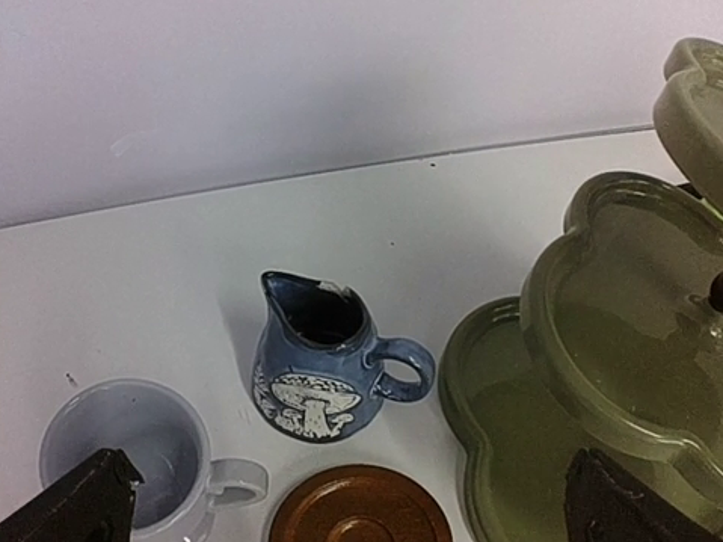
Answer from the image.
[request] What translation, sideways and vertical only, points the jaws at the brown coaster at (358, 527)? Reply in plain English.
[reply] Shift it 0.004 metres right and 0.198 metres down.
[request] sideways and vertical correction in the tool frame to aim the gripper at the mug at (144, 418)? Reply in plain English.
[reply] It's 0.112 metres left and 0.116 metres down in the gripper's frame.
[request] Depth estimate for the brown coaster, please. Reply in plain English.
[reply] The depth is 0.275 metres.
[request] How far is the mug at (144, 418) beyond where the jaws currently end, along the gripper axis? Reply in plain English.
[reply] It's 0.119 metres.
